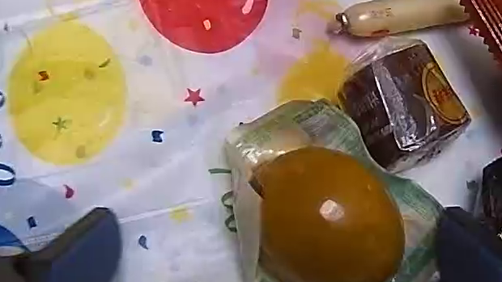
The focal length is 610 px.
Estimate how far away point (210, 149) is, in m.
0.18
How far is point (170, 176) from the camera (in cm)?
17.4
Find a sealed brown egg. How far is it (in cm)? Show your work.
Location: (330, 229)
Edges: (260, 227), (401, 215)
Size in the image = √((401 − 260)² + (227 − 215)²) = 142 px
Physical size ≈ 3.8 cm
Depth = focal length × physical size ÷ size in the image = 610 × 3.8 ÷ 142 = 16.3 cm
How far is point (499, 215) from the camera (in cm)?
16.8
